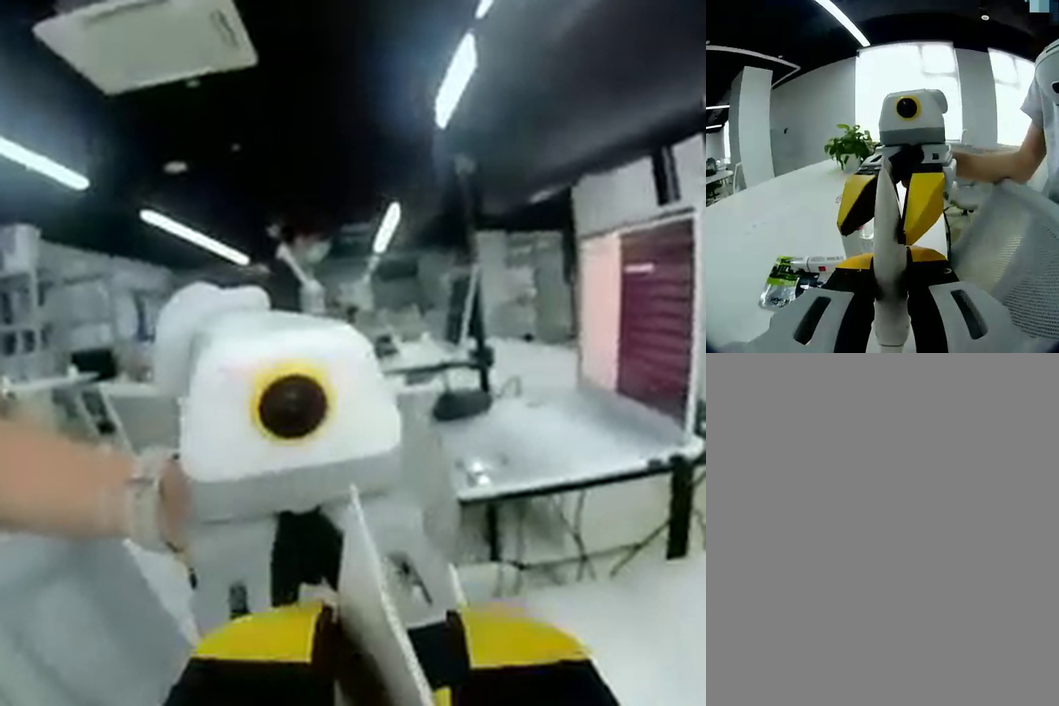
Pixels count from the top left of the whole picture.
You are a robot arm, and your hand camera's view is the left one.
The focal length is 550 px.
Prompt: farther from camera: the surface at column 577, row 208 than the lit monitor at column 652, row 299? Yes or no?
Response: yes

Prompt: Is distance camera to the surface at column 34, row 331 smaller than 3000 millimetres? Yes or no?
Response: no

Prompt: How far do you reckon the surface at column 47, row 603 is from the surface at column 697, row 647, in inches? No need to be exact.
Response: 19 inches

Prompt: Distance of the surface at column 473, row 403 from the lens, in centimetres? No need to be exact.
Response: 76 centimetres

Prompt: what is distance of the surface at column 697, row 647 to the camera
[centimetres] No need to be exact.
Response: 34 centimetres

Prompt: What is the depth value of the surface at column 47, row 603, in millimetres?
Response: 249 millimetres

